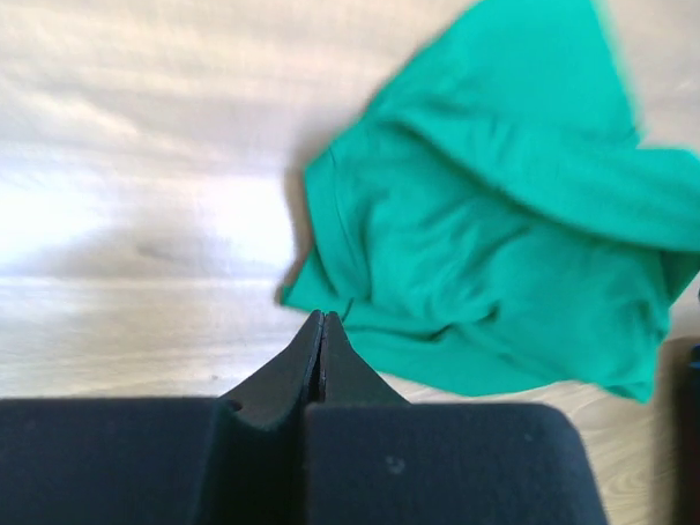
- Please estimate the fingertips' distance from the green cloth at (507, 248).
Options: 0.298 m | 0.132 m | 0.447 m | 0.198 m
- 0.198 m
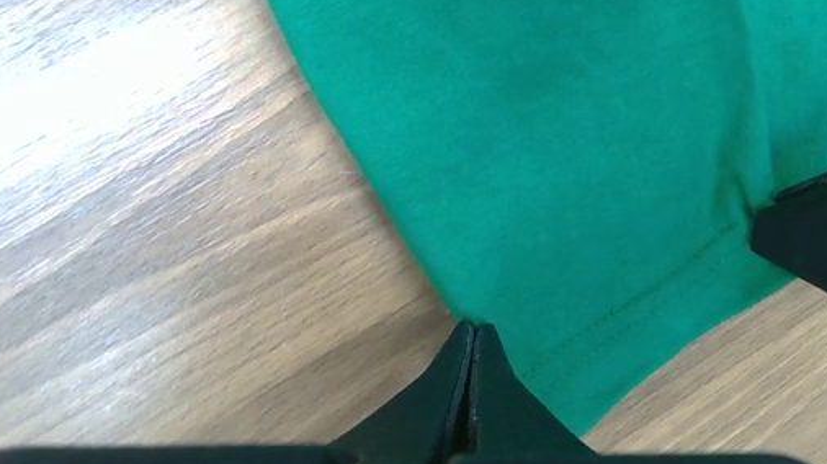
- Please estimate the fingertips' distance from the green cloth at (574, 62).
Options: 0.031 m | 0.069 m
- 0.069 m
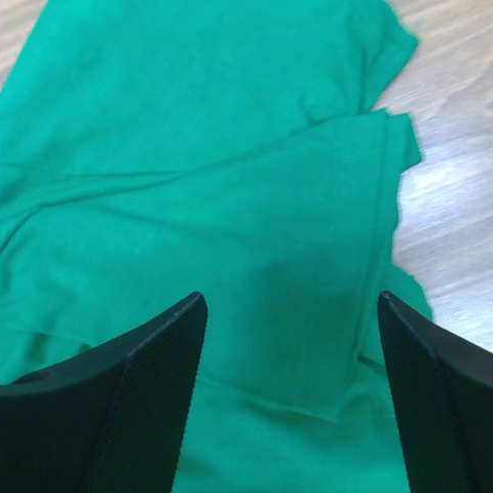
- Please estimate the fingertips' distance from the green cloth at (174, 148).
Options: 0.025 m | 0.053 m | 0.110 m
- 0.110 m
